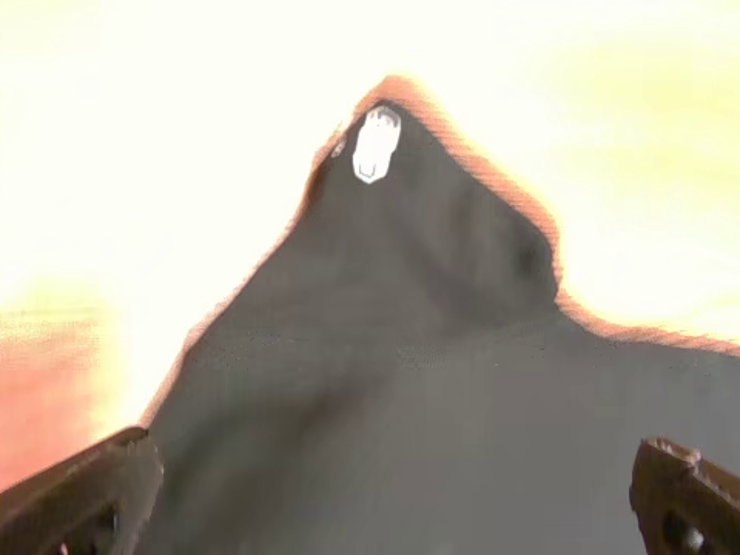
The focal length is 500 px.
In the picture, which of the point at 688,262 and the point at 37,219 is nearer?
the point at 37,219

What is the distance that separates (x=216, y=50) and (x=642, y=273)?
286 mm

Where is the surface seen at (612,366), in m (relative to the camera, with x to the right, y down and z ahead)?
(0.151, 0.055, 0.301)

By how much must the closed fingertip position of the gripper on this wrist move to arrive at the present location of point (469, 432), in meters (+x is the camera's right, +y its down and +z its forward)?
(0.048, 0.047, 0.165)

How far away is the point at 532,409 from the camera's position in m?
0.28

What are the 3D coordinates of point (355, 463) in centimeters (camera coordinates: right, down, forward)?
(-0.7, 8.8, 23.6)

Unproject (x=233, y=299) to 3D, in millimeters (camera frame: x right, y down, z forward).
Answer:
(-61, 10, 229)

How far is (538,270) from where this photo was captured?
29.2cm

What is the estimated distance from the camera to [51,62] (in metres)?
0.22

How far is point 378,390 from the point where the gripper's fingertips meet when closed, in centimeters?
15.2

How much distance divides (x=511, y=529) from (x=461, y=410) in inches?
2.72

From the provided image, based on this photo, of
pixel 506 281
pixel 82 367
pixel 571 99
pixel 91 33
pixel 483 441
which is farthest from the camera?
pixel 571 99

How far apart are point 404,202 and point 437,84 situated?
0.252 ft

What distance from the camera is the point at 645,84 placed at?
1.154 ft

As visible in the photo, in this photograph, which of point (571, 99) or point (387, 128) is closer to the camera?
point (387, 128)

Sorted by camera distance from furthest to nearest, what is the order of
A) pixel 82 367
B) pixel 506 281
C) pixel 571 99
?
pixel 571 99
pixel 506 281
pixel 82 367

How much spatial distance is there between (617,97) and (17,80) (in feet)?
1.13

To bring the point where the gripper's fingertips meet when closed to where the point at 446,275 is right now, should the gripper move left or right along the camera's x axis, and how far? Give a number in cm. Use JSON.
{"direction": "right", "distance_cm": 3.7}

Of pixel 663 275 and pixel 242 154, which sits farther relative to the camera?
pixel 663 275

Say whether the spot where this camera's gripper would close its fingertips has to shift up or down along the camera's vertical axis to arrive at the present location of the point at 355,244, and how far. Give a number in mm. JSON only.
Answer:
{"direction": "up", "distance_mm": 51}

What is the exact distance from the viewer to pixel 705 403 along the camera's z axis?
1.068 ft

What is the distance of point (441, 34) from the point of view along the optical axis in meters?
0.29

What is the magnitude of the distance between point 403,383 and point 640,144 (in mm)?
244

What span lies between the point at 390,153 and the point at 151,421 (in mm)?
171

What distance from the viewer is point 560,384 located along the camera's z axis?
0.28 metres

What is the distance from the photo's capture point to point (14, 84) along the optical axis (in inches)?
8.33

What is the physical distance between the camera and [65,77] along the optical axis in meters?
0.22
